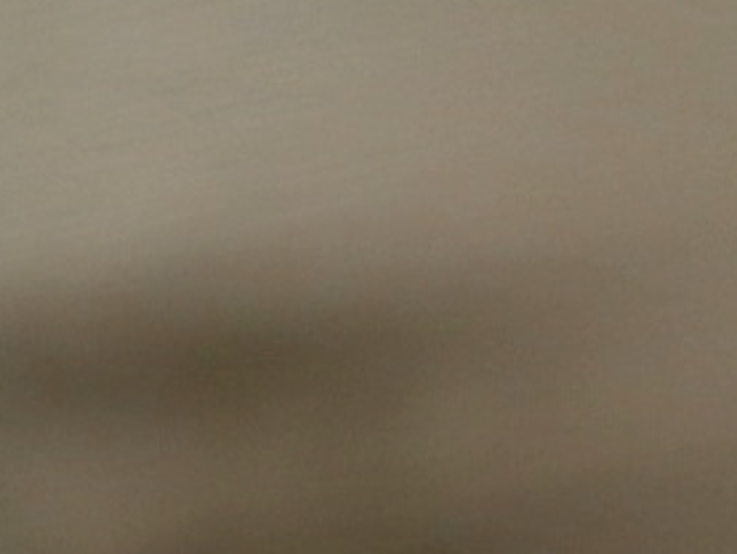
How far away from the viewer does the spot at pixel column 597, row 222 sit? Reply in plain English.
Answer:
The range from the camera to the spot at pixel column 597, row 222 is 8.2 inches.
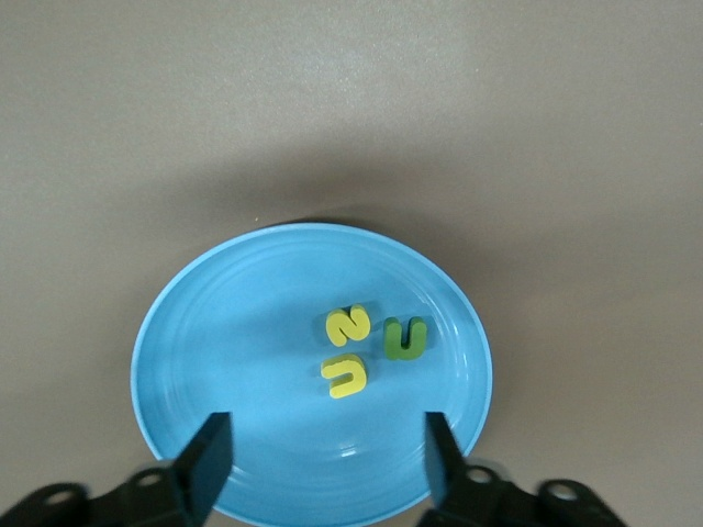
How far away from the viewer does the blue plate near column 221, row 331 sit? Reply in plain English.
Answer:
The range from the camera to the blue plate near column 221, row 331 is 9.4 inches.
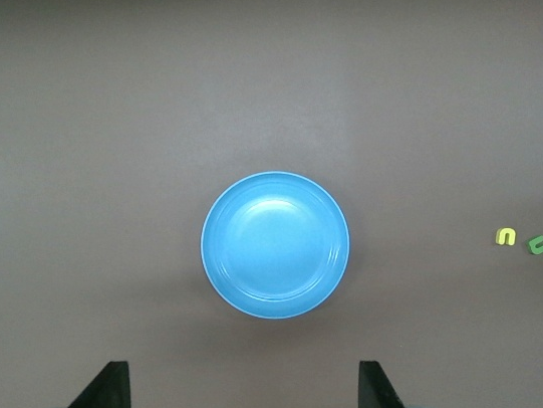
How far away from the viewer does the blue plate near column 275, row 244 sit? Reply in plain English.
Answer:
The range from the camera to the blue plate near column 275, row 244 is 21.0 inches.
